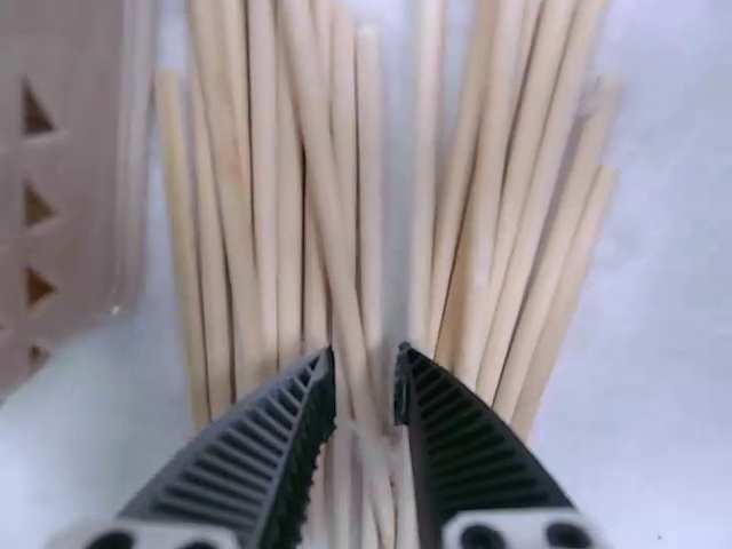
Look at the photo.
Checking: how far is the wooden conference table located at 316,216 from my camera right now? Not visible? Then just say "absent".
absent
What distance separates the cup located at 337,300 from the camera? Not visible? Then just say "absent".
absent
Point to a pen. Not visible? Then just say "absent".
absent
